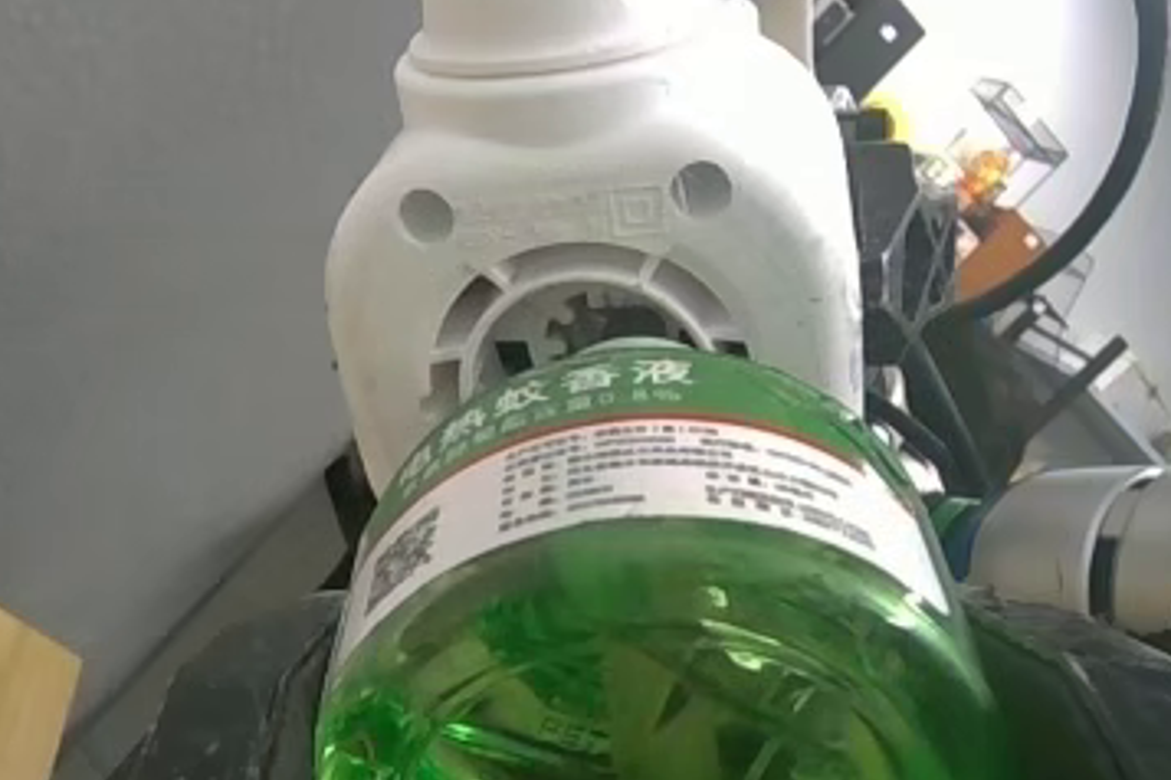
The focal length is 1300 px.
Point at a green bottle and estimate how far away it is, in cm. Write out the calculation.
Pixel: (660, 758)
Opposite edges: (326, 693), (985, 693)
Span in pixels = 985 - 326 = 659 px
Physical span ≈ 4.0 cm
Depth = focal length * physical span / span in pixels = 1300 * 4.0 / 659 = 7.9 cm
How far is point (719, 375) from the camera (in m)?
0.092
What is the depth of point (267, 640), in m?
0.085
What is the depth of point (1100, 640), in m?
0.079
